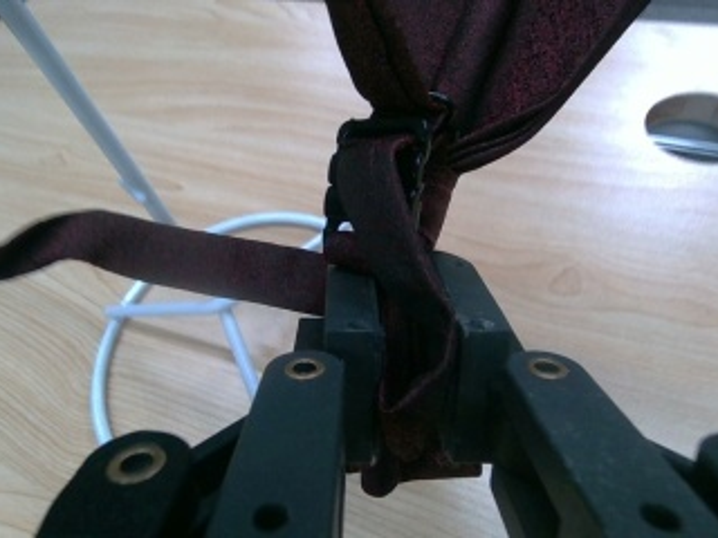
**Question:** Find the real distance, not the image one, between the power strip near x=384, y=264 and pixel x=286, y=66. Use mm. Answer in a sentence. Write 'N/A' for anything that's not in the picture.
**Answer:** N/A

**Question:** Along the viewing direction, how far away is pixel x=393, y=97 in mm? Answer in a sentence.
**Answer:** The distance from the camera to pixel x=393, y=97 comes out to 90 millimeters.

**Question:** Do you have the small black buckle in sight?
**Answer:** yes

